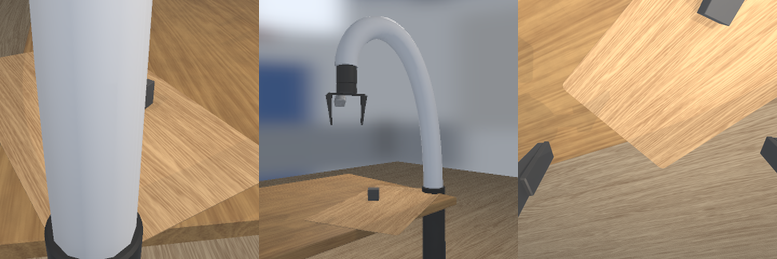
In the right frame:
1. Compute the distance along the gripper's forward axis from the finger tips to the cube.
227 millimeters.
2. Would the gripper have to move left or right to meet the cube?
Right.
